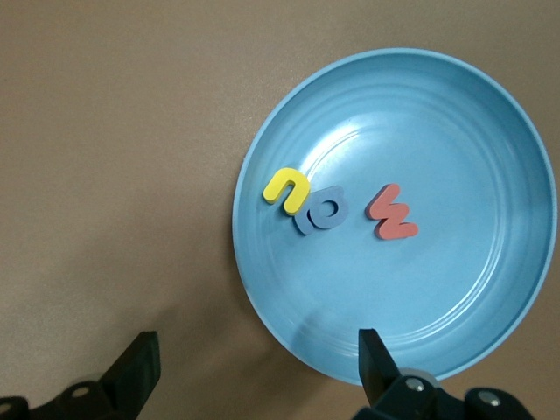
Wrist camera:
Query: From the tips of the fingers, how far forward along the approach axis is the blue plate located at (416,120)? No need to be exact.
Result: 60 millimeters
Query: If I want the fingers aimed exactly at the blue plate, how do I shift them without going forward? No need to be exact.
Result: Right: 96 millimeters, up: 111 millimeters
